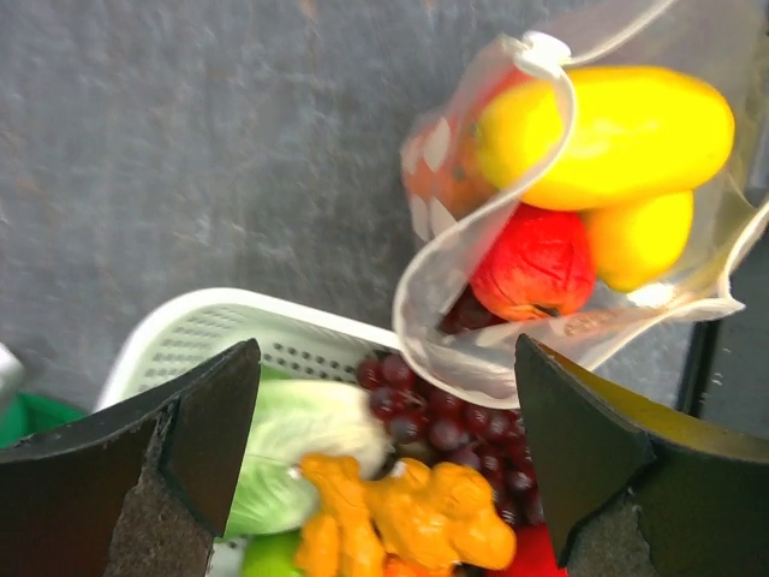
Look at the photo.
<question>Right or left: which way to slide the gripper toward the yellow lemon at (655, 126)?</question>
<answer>Right</answer>
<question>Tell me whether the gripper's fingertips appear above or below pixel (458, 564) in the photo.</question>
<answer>Above</answer>
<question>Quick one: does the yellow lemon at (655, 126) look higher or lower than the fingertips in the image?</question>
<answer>Higher</answer>
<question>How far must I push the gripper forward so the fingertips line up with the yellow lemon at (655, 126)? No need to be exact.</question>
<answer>Around 0.09 metres</answer>
